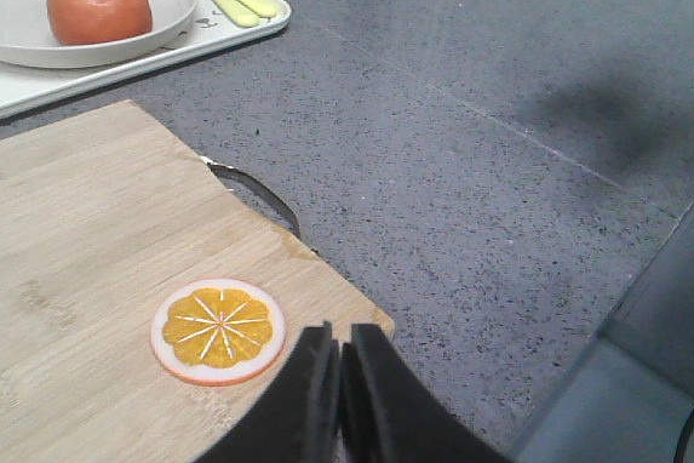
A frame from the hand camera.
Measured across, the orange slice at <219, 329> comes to 6 cm.
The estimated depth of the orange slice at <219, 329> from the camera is 27 cm.
